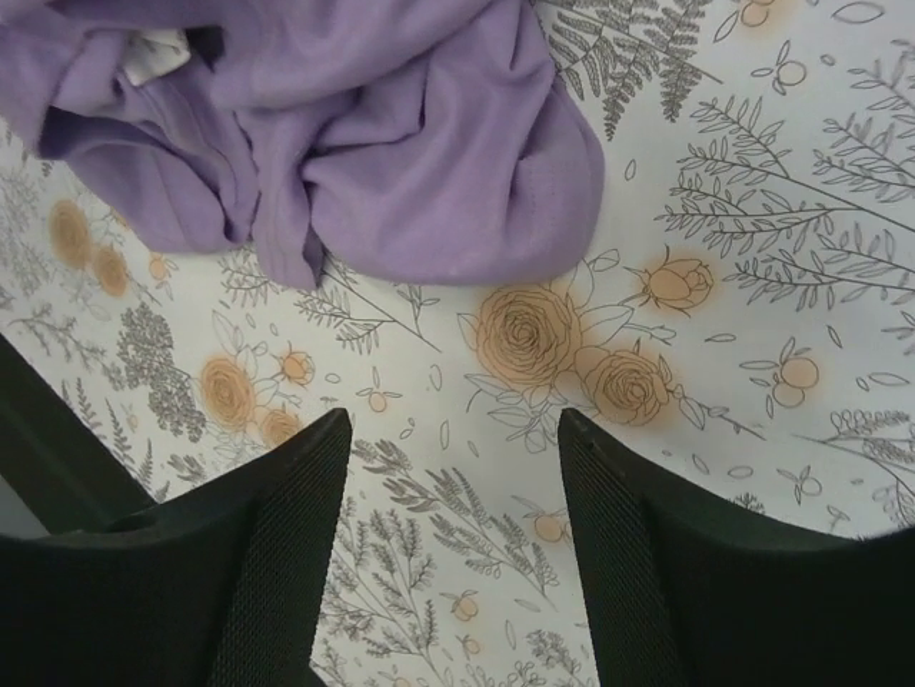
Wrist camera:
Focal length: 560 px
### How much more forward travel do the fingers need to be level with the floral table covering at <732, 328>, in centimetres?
3.7

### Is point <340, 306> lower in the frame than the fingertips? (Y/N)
N

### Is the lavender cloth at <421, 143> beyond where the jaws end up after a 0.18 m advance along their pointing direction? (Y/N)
N

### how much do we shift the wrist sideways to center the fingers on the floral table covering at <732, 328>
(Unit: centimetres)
right 8.7

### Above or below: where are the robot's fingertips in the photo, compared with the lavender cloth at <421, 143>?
below

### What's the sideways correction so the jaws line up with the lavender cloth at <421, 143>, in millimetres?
left 11

